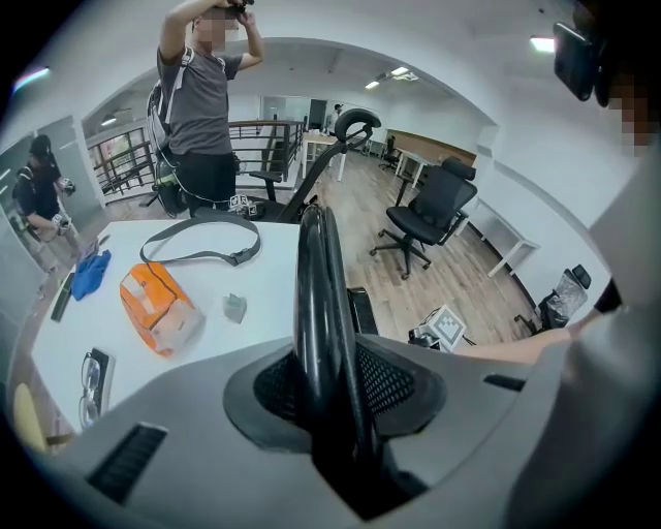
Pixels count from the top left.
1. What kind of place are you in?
An indoor office or workspace
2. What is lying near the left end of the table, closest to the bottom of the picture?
A pair of glasses
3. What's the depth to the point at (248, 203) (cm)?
83 centimetres
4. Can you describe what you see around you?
A white table holds an orange pouch, a strap, a blue cloth and a pair of glasses. A person in a grey T-shirt stands behind it with raised arms, and someone in dark clothing is off to the left. Black office chairs and more white desks are spread across a wood-look floor.
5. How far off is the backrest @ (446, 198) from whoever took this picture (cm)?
125 centimetres
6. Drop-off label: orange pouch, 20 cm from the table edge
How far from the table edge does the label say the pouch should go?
20 cm
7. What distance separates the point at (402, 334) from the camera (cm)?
102 centimetres
